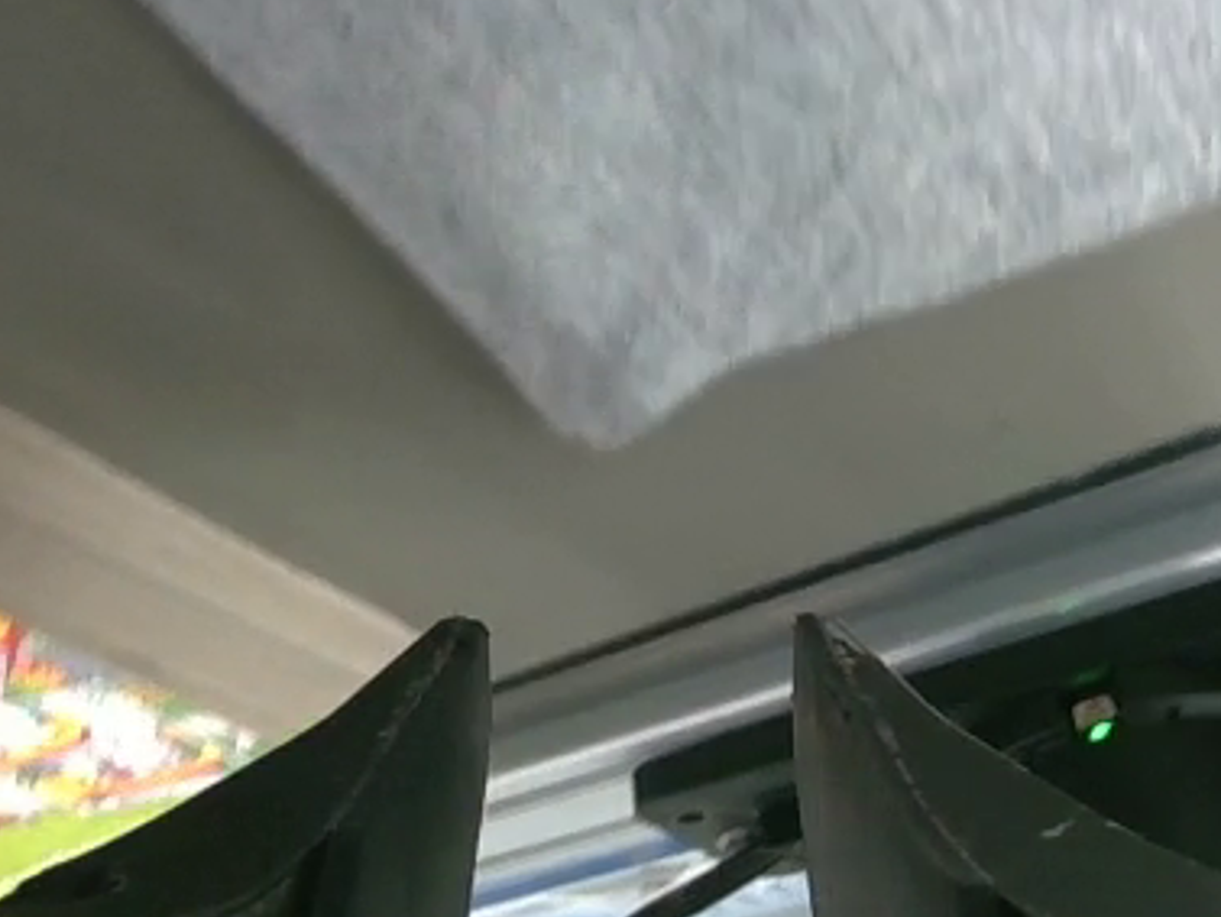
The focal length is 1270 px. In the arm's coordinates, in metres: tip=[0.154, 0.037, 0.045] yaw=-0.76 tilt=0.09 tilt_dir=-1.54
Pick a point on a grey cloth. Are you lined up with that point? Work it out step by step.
Grey cloth: pixel (717, 34)
Spot straight below the gripper: (620, 409)
Error right in the image ≈ 0.011 m
Error up in the image ≈ 0.059 m
Image right, in the arm's axes = (cos(yaw), sin(yaw)) = (cos(-0.76), sin(-0.76)) = (0.725, -0.689)
Image up, in the arm's axes = (-sin(yaw), cos(yaw)) = (0.689, 0.725)
Move = error right × image right + error up × image up = 0.011 × (0.725, -0.689) + 0.059 × (0.689, 0.725) = (0.049, 0.035) m
Goal = tip + move = (0.154, 0.037) + (0.049, 0.035) = (0.203, 0.072) m
Length of the move = √(0.049² + 0.035²) = 0.060 m
Lined up (within 0.02 m)? 0.060 ≥ 0.02, so no
